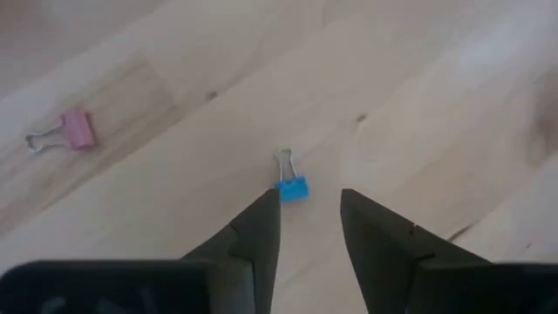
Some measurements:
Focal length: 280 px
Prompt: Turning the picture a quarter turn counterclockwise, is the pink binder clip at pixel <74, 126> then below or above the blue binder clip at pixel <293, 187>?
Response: below

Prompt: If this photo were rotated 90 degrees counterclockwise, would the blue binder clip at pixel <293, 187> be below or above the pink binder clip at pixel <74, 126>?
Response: above

